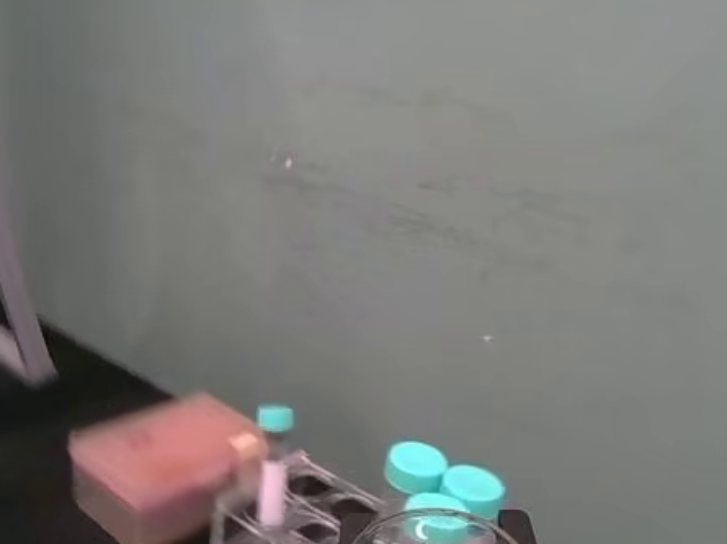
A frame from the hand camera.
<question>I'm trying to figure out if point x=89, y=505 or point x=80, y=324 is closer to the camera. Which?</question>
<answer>point x=89, y=505</answer>
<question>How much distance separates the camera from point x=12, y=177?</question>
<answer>~131.3 centimetres</answer>
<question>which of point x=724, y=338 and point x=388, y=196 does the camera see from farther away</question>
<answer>point x=388, y=196</answer>
